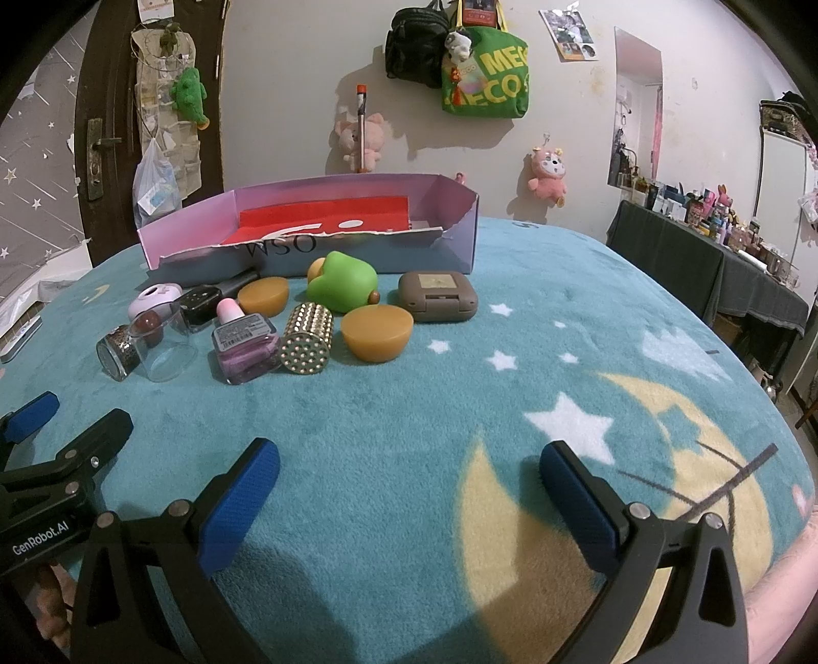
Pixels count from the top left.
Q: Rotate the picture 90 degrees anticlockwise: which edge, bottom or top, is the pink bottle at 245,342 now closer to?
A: Bottom
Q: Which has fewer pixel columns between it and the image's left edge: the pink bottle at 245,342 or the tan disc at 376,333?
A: The pink bottle
